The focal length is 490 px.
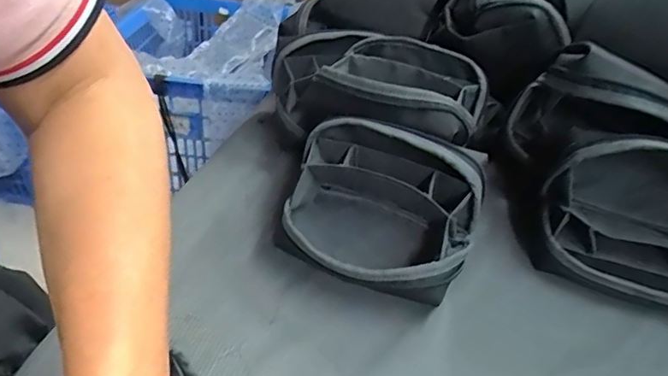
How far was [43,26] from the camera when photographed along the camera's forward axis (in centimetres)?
21.1

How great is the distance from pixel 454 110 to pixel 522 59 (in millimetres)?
243

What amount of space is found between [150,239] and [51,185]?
5.5 centimetres

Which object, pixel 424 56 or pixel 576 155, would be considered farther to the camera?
pixel 424 56

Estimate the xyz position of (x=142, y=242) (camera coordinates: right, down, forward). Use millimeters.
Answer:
(-90, 26, 232)

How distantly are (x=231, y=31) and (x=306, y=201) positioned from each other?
233.0cm

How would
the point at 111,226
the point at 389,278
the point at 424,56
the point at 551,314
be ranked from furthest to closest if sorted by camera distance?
the point at 424,56 > the point at 551,314 > the point at 389,278 > the point at 111,226

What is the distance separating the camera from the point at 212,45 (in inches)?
103.75

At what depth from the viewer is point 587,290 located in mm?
455

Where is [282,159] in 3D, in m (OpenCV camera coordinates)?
(-0.065, -0.036, 0.624)

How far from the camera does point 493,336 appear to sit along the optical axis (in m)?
0.412

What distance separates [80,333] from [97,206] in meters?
0.056

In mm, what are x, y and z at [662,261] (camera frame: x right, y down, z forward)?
(285, 64, 430)

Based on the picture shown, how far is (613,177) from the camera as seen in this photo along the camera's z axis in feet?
1.446

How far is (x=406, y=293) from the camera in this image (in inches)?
16.06

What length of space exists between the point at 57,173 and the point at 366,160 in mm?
294

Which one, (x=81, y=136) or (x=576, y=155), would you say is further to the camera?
(x=576, y=155)

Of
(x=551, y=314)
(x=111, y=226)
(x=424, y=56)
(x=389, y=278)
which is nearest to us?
(x=111, y=226)

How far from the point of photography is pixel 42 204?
0.240 metres

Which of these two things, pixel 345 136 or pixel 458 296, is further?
pixel 345 136

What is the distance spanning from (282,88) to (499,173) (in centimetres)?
29.1

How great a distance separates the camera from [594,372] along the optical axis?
405 mm

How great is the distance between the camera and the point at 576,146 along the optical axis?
43.8 centimetres
